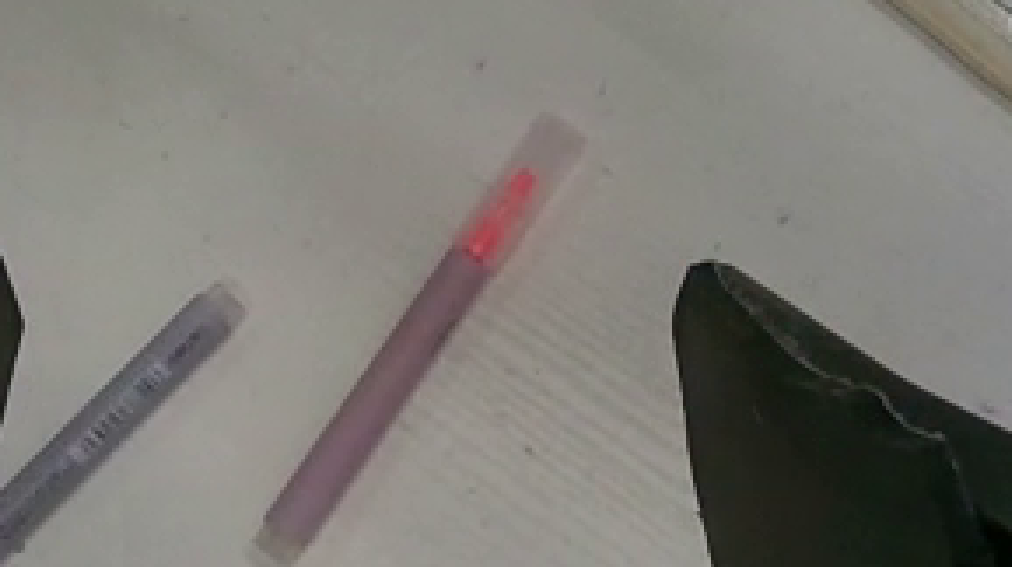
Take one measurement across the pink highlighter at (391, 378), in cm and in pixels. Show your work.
Physical size ≈ 12.4 cm
Endpoints: (267, 559), (566, 127)
Size in the image = √((566 - 267)² + (559 - 127)²) = 525 px
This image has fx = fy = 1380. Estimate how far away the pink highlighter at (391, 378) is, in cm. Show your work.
Distance = focal length · physical size / size in the image = 1380 · 12.4 / 525 = 32.6 cm
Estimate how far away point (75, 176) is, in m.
0.343
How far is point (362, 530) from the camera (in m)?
0.311
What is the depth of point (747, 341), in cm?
12.2
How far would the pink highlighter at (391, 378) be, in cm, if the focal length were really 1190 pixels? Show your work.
Distance = focal length · physical size / size in the image = 1190 · 12.4 / 525 = 28.1 cm
